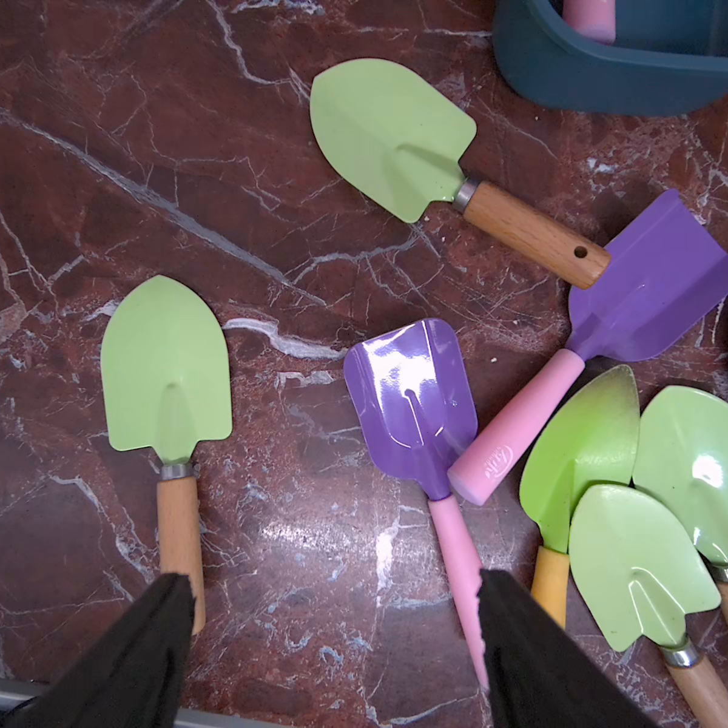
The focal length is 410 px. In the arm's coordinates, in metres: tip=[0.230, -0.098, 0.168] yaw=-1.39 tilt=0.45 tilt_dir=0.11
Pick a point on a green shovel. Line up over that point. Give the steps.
Green shovel: at (165, 371)
Where the gripper would land: (323, 442)
Error right in the image ~ -0.096 m
Error up in the image ~ 0.043 m
Image right, in the arm's axes = (cos(yaw), sin(yaw)) = (cos(-1.39), sin(-1.39)) = (0.180, -0.984)
Image up, in the arm's axes = (-sin(yaw), cos(yaw)) = (0.984, 0.180)
Move = error right * image right + error up * image up = -0.096 * (0.180, -0.984) + 0.043 * (0.984, 0.180) = (0.025, 0.102) m
New position = tip + move = (0.230, -0.098) + (0.025, 0.102) = (0.255, 0.004) m
Distance to move = sqrt(0.025**2 + 0.102**2) = 0.105 m
Lined up before the move (within 0.02 m)? 0.105 >= 0.02, so no
